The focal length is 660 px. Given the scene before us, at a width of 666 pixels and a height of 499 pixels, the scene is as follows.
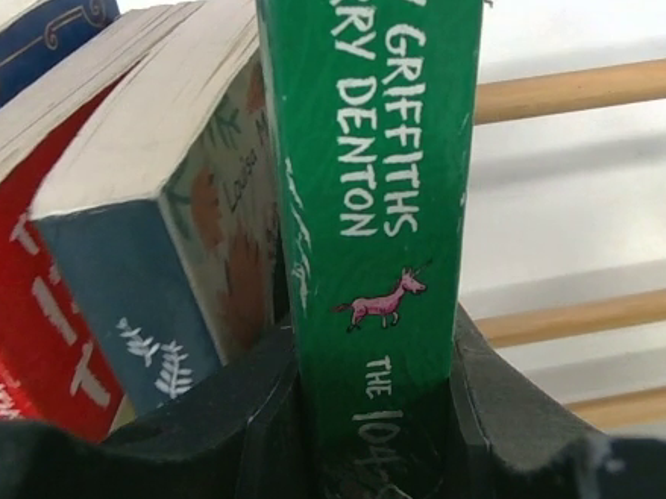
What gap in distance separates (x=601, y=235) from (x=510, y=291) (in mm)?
60

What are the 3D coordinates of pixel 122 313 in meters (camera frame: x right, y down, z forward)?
(-0.036, 0.011, 0.121)

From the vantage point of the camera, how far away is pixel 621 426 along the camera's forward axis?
295mm

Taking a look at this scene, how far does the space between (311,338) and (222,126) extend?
60mm

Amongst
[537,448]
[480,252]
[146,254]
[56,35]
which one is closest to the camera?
[537,448]

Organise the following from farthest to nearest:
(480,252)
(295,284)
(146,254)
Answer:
(480,252)
(146,254)
(295,284)

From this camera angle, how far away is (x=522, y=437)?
71 millimetres

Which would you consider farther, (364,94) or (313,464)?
(313,464)

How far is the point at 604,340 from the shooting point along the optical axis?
335 millimetres

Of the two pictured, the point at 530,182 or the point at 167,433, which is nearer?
the point at 167,433

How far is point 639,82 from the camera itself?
0.746ft

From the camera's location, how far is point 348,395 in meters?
0.097

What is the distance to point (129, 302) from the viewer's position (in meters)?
0.119

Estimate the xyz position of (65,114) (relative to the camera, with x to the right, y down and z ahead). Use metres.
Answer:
(-0.055, -0.028, 0.143)

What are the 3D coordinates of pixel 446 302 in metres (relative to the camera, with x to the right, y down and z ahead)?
(0.016, 0.007, 0.090)

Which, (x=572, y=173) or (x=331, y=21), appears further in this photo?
(x=572, y=173)

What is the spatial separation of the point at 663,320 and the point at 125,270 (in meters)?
0.270

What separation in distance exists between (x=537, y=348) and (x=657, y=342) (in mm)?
64

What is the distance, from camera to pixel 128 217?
0.110 m

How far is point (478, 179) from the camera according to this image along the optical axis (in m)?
0.357

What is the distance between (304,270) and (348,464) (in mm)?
37

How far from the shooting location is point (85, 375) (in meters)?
0.146

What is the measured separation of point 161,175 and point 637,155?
1.024ft
